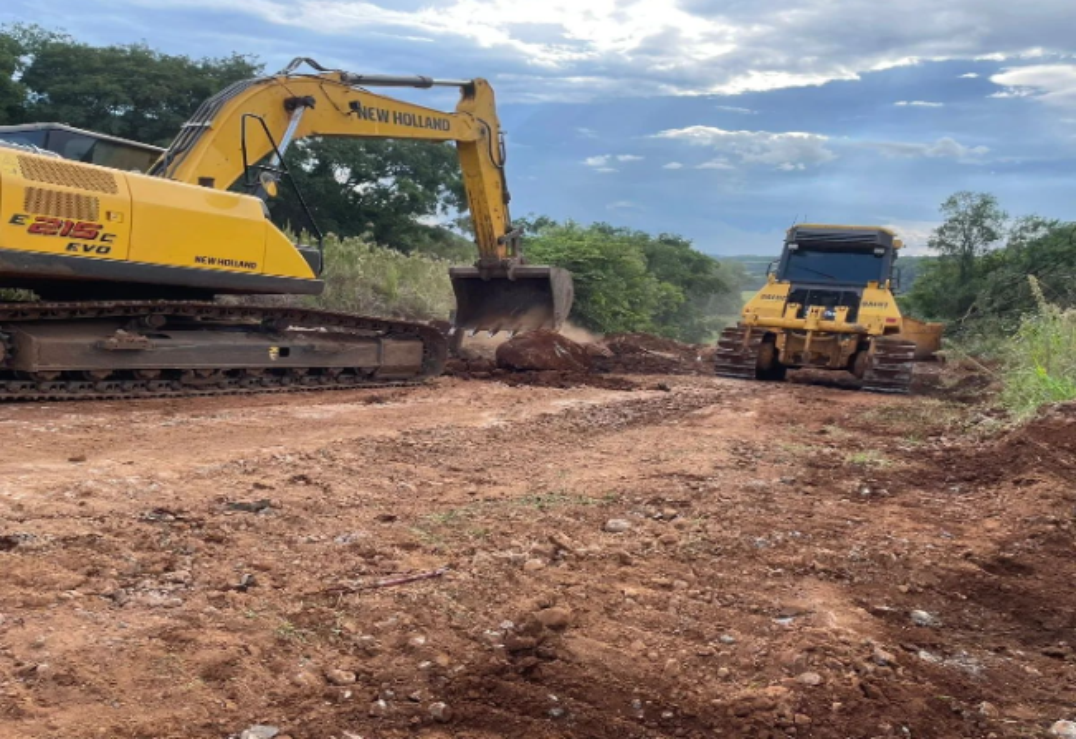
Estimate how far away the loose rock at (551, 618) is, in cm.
328.5
